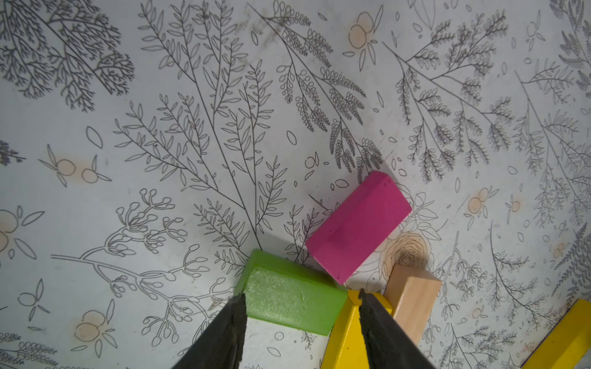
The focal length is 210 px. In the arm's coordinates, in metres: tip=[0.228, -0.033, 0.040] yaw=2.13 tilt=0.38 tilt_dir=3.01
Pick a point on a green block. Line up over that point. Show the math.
Green block: at (288, 300)
Where the gripper would land: (289, 278)
Offset right in the picture ≈ -0.001 m
Offset up in the picture ≈ -0.013 m
Picture right, in the arm's axes = (cos(yaw), sin(yaw)) = (cos(2.13), sin(2.13)) = (-0.531, 0.848)
Picture up, in the arm's axes = (-sin(yaw), cos(yaw)) = (-0.848, -0.531)
Move = offset right · picture right + offset up · picture up = -0.001 · (-0.531, 0.848) + (-0.013) · (-0.848, -0.531) = (0.012, 0.006) m
Goal = tip + move = (0.228, -0.033) + (0.012, 0.006) = (0.240, -0.027) m
Distance to move = √(0.012² + 0.006²) = 0.013 m
Already lined up (within 0.02 m)? 0.013 < 0.02, so yes
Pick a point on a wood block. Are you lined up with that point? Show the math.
Wood block: at (413, 297)
Where the gripper would land: (289, 278)
Offset right in the picture ≈ 0.083 m
Offset up in the picture ≈ -0.027 m
Picture right, in the arm's axes = (cos(yaw), sin(yaw)) = (cos(2.13), sin(2.13)) = (-0.531, 0.848)
Picture up, in the arm's axes = (-sin(yaw), cos(yaw)) = (-0.848, -0.531)
Move = offset right · picture right + offset up · picture up = 0.083 · (-0.531, 0.848) + (-0.027) · (-0.848, -0.531) = (-0.021, 0.085) m
Goal = tip + move = (0.228, -0.033) + (-0.021, 0.085) = (0.207, 0.052) m
Distance to move = √((-0.021)² + 0.085²) = 0.088 m
Lined up (within 0.02 m)? 0.088 ≥ 0.02, so no
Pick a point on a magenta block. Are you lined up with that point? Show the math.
Magenta block: at (357, 226)
Where the gripper would land: (289, 278)
Offset right in the picture ≈ 0.040 m
Offset up in the picture ≈ 0.024 m
Picture right, in the arm's axes = (cos(yaw), sin(yaw)) = (cos(2.13), sin(2.13)) = (-0.531, 0.848)
Picture up, in the arm's axes = (-sin(yaw), cos(yaw)) = (-0.848, -0.531)
Move = offset right · picture right + offset up · picture up = 0.040 · (-0.531, 0.848) + 0.024 · (-0.848, -0.531) = (-0.042, 0.021) m
Goal = tip + move = (0.228, -0.033) + (-0.042, 0.021) = (0.186, -0.012) m
Distance to move = √((-0.042)² + 0.021²) = 0.047 m
Lined up (within 0.02 m)? 0.047 ≥ 0.02, so no
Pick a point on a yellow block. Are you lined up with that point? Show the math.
Yellow block: at (343, 335)
Where the gripper would land: (289, 278)
Offset right in the picture ≈ 0.035 m
Offset up in the picture ≈ -0.046 m
Picture right, in the arm's axes = (cos(yaw), sin(yaw)) = (cos(2.13), sin(2.13)) = (-0.531, 0.848)
Picture up, in the arm's axes = (-sin(yaw), cos(yaw)) = (-0.848, -0.531)
Move = offset right · picture right + offset up · picture up = 0.035 · (-0.531, 0.848) + (-0.046) · (-0.848, -0.531) = (0.020, 0.054) m
Goal = tip + move = (0.228, -0.033) + (0.020, 0.054) = (0.248, 0.021) m
Distance to move = √(0.020² + 0.054²) = 0.058 m
Lined up (within 0.02 m)? 0.058 ≥ 0.02, so no
